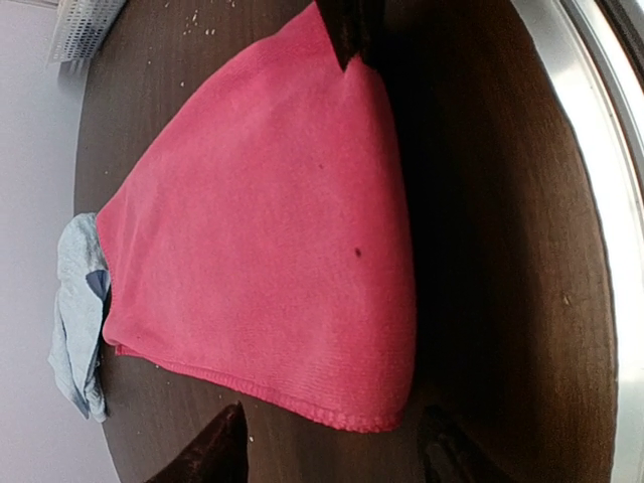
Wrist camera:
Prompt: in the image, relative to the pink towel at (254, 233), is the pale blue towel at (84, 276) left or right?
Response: left

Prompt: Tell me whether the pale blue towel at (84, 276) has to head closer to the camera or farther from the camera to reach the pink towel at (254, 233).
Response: closer

